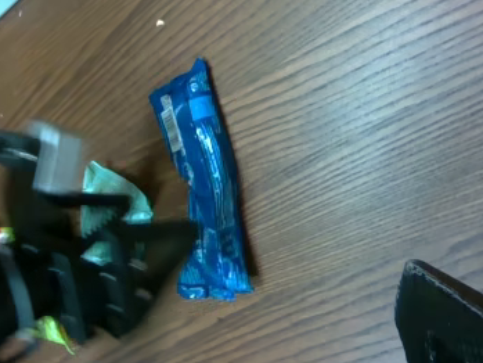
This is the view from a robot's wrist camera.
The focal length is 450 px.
From the jaws, how far left or right is the blue packet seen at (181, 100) in inches? Count right as positive. Answer: -0.3
At what distance from the camera does the blue packet appear in inches? Answer: 14.7
